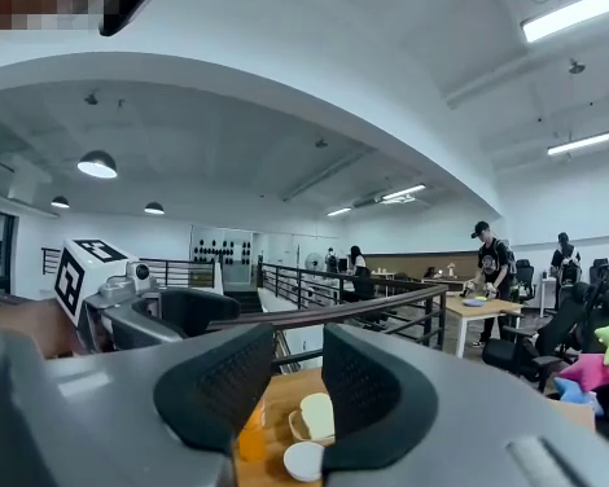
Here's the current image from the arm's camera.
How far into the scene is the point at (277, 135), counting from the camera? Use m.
3.20 m.

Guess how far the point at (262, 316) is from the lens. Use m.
0.82 m.

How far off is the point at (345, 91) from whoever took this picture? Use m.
1.08 m.

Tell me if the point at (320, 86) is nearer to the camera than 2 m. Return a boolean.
True

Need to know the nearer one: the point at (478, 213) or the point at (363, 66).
The point at (363, 66).

